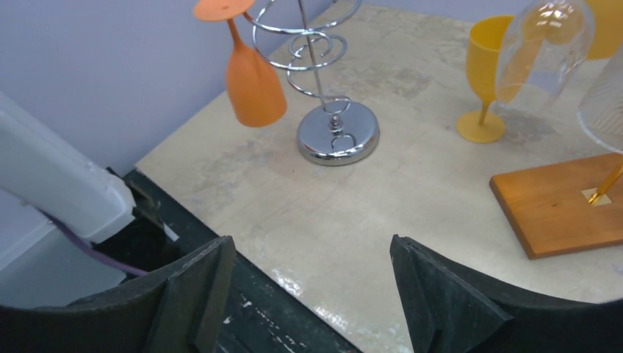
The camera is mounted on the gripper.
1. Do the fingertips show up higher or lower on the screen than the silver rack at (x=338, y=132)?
lower
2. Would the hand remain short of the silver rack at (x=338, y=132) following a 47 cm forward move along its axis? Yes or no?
no
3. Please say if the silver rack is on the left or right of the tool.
right
